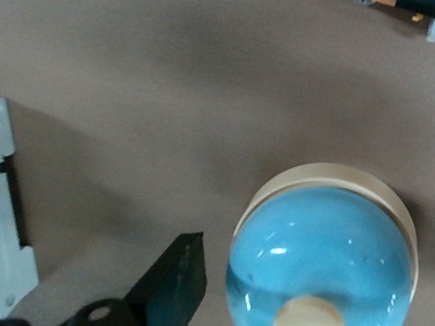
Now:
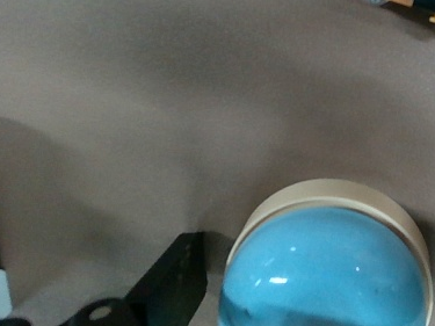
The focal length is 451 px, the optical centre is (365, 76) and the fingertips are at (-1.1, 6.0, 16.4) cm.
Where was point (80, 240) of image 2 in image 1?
[100, 221]
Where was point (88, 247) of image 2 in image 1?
[108, 227]
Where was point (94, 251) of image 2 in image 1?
[113, 230]
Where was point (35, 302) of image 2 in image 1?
[60, 276]
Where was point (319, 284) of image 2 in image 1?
[315, 254]
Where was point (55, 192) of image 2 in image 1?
[76, 176]
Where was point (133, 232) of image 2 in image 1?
[148, 213]
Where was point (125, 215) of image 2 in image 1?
[141, 197]
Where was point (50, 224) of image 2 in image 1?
[72, 206]
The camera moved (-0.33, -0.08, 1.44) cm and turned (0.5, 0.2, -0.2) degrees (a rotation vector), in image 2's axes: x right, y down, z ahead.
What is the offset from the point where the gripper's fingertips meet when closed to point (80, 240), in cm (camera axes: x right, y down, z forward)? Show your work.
In image 1: (100, 221)
Lens distortion: small
With the camera's turn undone = (100, 221) rotated by (-0.5, -0.2, 0.2) degrees = (97, 225)
Parallax in x = 97 - 80 = 17 px
Pixels from centre = 97 - 365 = -268 px
Depth = (focal length · move right - pixels from centre · move ahead) / parallax = (451 · (-0.33) - (-268) · 1.44) / 17 = (-148.83 - (-385.92)) / 17 = 237.09 / 17 = 13.9 cm
Right of the camera ≈ -8.9 cm
Down from the camera ≈ 5.2 cm
From the fingertips = (right, down, depth) - fingertips = (-8.9, 5.2, 13.9) - (-1.1, 6.0, 16.4) = (-7.8, -0.8, -2.5) cm
If I closed now, would that point be between the fingertips? no
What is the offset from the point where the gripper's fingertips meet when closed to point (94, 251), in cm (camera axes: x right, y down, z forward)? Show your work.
In image 1: (113, 230)
Lens distortion: small
With the camera's turn undone = (113, 230) rotated by (-0.5, -0.2, 0.2) degrees = (110, 234)
Parallax in y = 234 - 251 = -17 px
Pixels from centre = 234 - 76 = 158 px
Depth = (focal length · move down - pixels from centre · move ahead) / parallax = (451 · (-0.08) - 158 · 1.44) / (-17) = (-36.08 - 227.52) / (-17) = -263.6 / (-17) = 15.5 cm
Right of the camera ≈ -9.5 cm
Down from the camera ≈ 6.1 cm
From the fingertips = (right, down, depth) - fingertips = (-9.5, 6.1, 15.5) - (-1.1, 6.0, 16.4) = (-8.4, 0.1, -0.9) cm
If I closed now, would that point be between the fingertips? no
